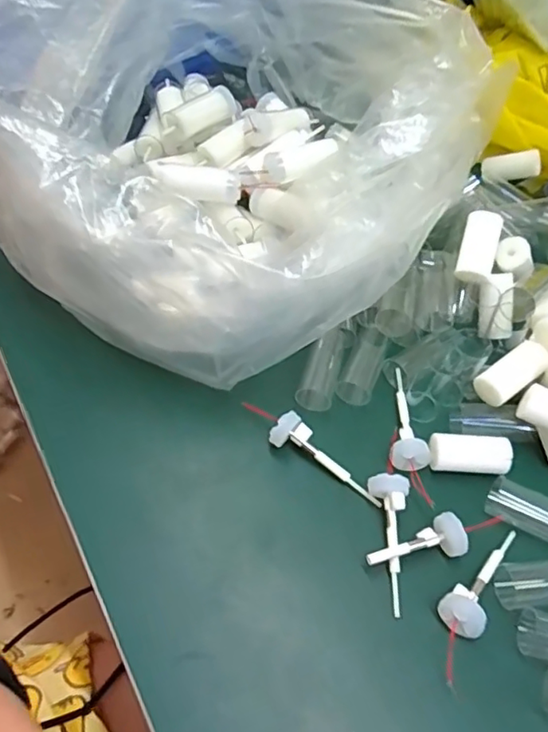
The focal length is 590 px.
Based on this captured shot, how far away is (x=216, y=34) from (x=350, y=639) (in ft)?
1.46

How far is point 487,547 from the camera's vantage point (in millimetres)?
296

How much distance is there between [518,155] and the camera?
0.46 m

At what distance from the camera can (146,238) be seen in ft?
0.92

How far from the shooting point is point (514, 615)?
0.28 m

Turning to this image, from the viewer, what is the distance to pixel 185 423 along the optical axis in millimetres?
344

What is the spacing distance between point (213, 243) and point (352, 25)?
0.739 feet

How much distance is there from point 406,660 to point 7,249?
0.31 meters

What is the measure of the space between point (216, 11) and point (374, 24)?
14.5 cm

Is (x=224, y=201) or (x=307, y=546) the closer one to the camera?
(x=307, y=546)

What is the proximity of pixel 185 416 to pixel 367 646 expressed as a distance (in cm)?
15.7

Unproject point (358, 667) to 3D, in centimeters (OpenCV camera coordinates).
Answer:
(3.8, 13.6, 26.3)

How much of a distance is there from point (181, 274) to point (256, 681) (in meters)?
0.19

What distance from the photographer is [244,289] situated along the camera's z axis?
30.0 centimetres

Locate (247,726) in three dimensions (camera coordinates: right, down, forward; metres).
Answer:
(-0.011, 0.152, 0.245)

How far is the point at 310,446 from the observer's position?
1.043ft

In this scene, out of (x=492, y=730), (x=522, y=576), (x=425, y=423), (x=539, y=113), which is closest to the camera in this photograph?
(x=492, y=730)

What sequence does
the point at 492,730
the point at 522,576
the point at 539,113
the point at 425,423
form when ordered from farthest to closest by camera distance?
1. the point at 539,113
2. the point at 425,423
3. the point at 522,576
4. the point at 492,730

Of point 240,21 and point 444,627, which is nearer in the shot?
point 444,627

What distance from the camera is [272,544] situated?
0.30 meters

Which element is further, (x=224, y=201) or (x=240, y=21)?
(x=240, y=21)

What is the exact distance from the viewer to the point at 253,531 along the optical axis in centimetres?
30.2

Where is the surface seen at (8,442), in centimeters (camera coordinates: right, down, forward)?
(-50.4, 14.7, 112.4)
